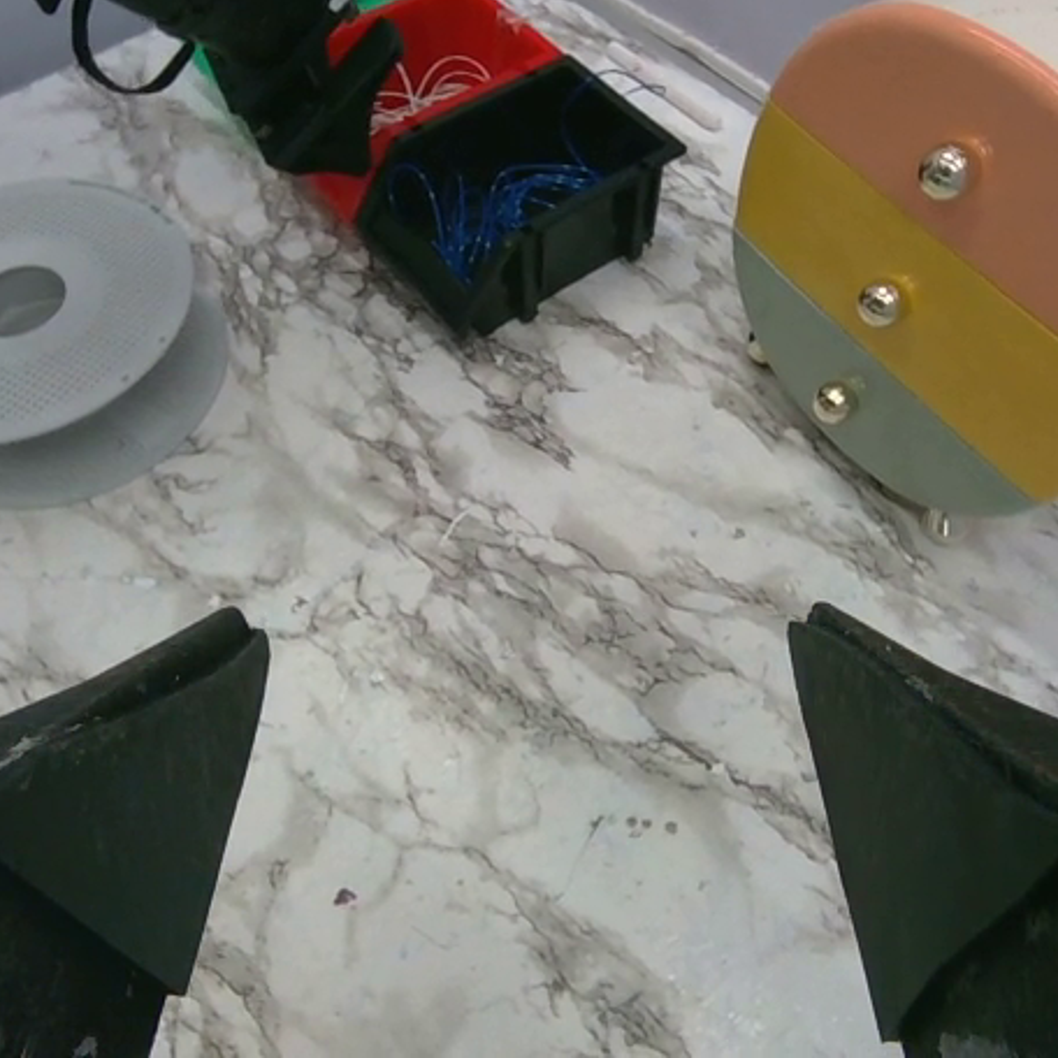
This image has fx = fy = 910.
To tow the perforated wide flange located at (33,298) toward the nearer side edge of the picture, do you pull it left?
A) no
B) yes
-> B
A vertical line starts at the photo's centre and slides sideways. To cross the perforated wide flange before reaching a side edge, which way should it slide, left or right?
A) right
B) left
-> B
